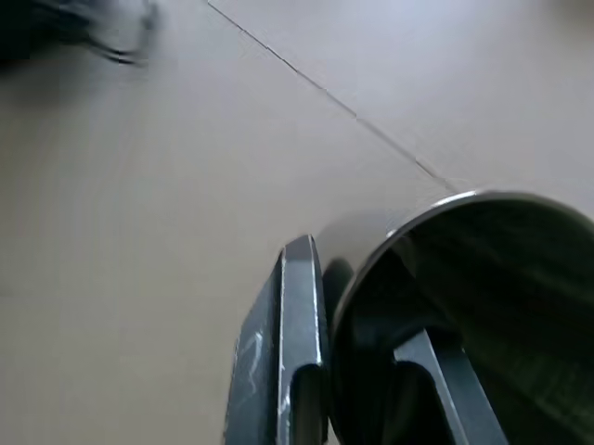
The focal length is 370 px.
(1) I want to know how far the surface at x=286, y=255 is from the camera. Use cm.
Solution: It's about 7.7 cm away.
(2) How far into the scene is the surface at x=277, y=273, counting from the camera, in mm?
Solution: Looks like 73 mm.
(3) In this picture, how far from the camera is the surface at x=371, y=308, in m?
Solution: The camera is 0.064 m from the surface at x=371, y=308.
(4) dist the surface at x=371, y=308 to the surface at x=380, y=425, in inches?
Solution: roughly 0.8 in
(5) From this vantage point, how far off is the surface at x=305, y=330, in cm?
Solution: Roughly 6.0 cm.
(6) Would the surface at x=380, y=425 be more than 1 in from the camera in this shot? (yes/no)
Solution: Yes
